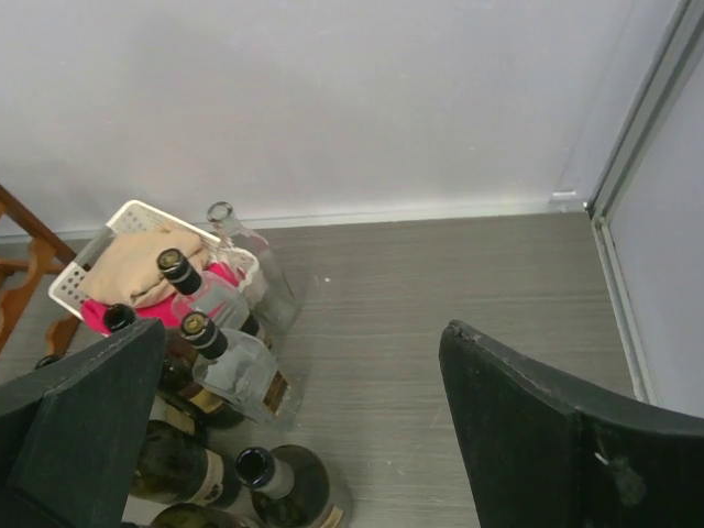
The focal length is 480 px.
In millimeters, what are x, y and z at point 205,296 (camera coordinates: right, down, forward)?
(-161, 35, 509)

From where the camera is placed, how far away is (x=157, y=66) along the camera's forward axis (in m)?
0.586

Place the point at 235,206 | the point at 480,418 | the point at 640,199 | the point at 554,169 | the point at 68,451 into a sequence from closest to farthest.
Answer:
the point at 68,451
the point at 480,418
the point at 640,199
the point at 554,169
the point at 235,206

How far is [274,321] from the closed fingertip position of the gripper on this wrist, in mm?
545

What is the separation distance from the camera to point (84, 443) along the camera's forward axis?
0.092 meters

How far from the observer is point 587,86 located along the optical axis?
601 millimetres

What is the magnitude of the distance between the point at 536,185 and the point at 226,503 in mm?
629

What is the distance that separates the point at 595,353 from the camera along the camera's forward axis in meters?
0.641

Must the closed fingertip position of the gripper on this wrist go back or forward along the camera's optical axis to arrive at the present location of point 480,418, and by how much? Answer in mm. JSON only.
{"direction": "back", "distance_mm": 31}

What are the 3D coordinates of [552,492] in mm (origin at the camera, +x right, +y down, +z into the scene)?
(34, 39, 84)

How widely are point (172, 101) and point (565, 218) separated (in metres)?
0.603

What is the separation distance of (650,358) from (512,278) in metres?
0.192

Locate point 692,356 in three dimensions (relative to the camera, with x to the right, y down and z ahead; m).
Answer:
(0.360, 0.099, 0.536)

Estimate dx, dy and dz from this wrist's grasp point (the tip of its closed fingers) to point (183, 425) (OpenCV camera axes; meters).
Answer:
(-0.191, 0.178, 0.416)

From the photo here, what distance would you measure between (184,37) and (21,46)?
0.716ft

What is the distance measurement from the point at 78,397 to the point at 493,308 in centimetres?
65.3

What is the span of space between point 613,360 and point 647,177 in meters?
0.235

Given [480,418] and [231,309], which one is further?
[231,309]

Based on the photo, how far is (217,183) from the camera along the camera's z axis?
0.774m

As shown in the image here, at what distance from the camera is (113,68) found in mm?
589

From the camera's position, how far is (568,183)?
2.444 feet

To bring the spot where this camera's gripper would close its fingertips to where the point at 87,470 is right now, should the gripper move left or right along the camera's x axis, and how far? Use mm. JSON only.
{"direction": "left", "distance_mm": 38}

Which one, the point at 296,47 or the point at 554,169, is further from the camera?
the point at 554,169

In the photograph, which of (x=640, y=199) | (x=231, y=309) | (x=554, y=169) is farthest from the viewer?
(x=554, y=169)

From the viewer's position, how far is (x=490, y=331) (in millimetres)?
673

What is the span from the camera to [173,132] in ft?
2.236

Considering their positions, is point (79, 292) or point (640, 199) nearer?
point (640, 199)
